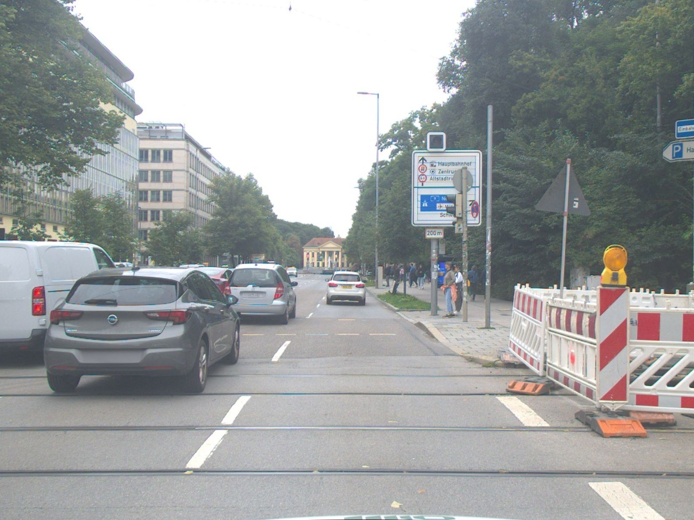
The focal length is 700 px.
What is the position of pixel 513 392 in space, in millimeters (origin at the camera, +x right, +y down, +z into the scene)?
(2010, 1522, 8409)

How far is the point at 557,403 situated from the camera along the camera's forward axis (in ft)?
24.7

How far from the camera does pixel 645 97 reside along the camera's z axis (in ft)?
92.3

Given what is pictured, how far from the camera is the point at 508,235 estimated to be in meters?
33.9

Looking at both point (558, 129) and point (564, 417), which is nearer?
point (564, 417)

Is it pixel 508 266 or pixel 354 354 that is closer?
pixel 354 354

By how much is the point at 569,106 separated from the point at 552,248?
7.17 metres

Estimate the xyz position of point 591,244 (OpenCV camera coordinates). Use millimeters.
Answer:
(9022, -561, 25590)

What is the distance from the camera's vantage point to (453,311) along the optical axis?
74.7ft

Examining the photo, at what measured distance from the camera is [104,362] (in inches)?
291

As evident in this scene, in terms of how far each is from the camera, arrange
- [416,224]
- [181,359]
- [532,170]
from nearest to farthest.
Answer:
[181,359] → [416,224] → [532,170]

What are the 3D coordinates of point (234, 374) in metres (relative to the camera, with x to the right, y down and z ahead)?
(-1.57, 1.53, 9.87)

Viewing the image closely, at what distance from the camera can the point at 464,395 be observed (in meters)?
8.18

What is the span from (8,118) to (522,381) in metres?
27.2

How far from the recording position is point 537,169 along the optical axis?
2861cm

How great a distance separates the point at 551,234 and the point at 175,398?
71.6 ft

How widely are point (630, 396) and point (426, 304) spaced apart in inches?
850

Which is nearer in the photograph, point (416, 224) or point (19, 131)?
point (416, 224)

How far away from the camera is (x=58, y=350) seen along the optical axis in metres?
7.26

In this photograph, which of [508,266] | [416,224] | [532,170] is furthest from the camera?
[508,266]

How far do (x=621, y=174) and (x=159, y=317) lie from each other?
2214 cm

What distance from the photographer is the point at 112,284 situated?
294 inches

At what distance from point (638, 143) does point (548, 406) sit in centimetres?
1967
